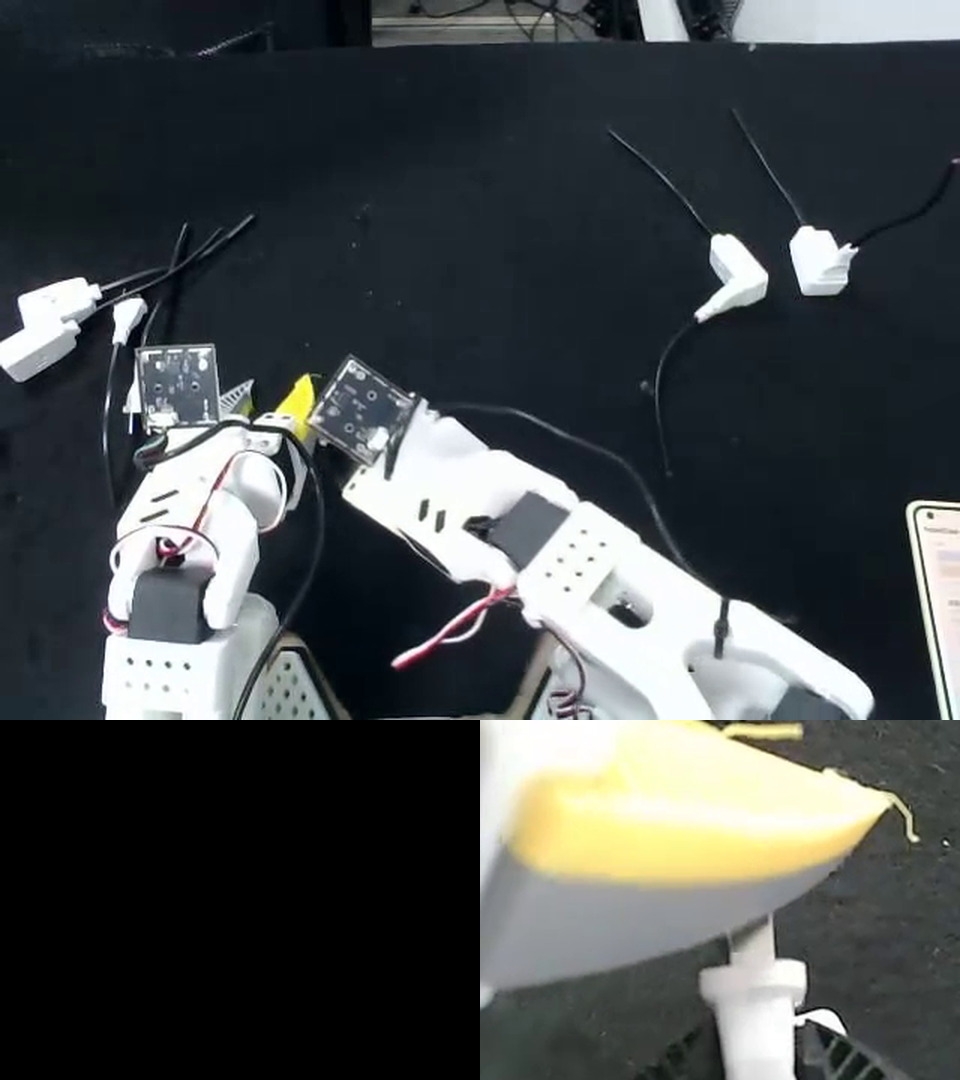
Given the spot at (724, 984) and the spot at (540, 972), return the one farther from the camera.

The spot at (724, 984).

Given the spot at (670, 877) and the spot at (511, 1036), return the one farther from the camera.

The spot at (511, 1036).

Given the spot at (506, 812) and the spot at (663, 1028), return the one farther from the camera.

The spot at (663, 1028).

please estimate depth for the spot at (843, 803)
Roughly is fine.

10 cm.

